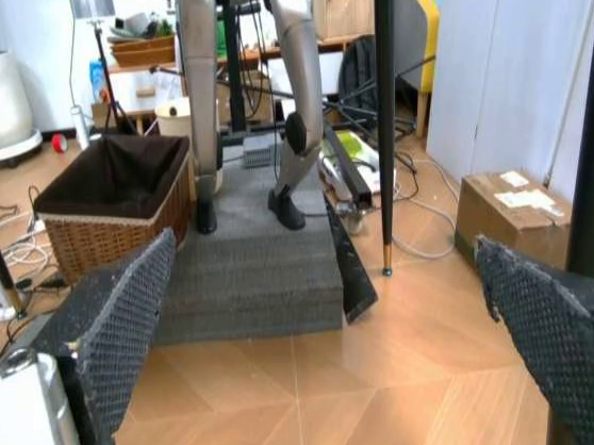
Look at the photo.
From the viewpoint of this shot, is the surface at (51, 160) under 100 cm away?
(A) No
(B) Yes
A
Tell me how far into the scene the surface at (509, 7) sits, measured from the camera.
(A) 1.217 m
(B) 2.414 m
A
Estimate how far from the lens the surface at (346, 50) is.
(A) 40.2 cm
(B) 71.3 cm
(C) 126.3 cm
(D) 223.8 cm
D
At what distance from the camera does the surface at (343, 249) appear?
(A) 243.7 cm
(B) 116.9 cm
B
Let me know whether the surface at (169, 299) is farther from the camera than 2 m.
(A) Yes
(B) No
B
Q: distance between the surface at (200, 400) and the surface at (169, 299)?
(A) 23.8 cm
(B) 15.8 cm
A
